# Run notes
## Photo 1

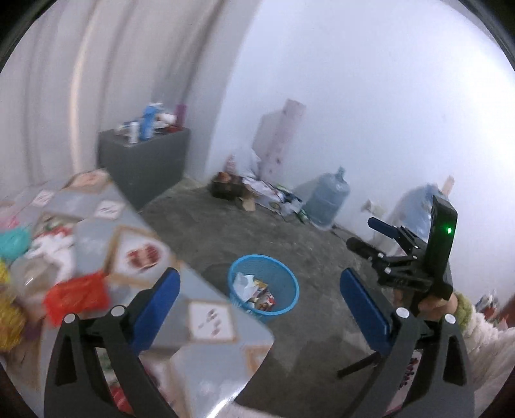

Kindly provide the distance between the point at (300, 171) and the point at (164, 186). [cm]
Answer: 103.6 cm
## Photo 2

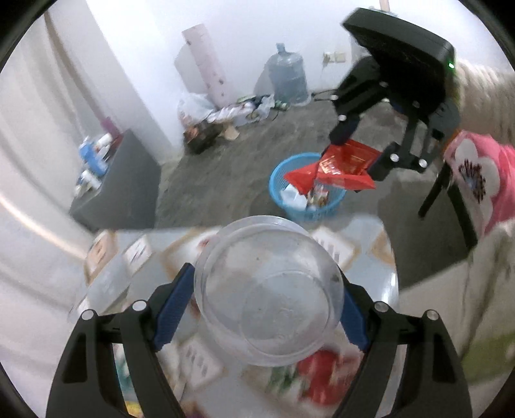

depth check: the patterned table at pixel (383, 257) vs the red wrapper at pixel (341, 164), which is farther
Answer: the patterned table
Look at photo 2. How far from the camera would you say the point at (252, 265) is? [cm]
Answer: 8.8 cm
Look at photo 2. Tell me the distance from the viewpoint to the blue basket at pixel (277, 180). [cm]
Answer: 66.7 cm
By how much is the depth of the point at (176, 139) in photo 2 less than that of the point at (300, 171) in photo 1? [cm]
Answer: 32.5 cm
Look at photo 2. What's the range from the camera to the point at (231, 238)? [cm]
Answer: 9.7 cm
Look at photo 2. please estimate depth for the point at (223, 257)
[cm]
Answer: 9.3 cm
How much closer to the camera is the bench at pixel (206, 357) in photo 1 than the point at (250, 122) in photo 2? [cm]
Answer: 104.0 cm
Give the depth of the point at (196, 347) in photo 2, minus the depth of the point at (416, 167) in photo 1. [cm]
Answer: -93.8 cm
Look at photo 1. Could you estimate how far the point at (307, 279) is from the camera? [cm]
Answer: 101.2 cm
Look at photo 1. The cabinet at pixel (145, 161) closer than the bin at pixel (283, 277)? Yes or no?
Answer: no
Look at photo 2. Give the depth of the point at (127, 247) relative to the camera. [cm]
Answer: 32.0 cm
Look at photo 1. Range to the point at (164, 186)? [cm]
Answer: 118.3 cm
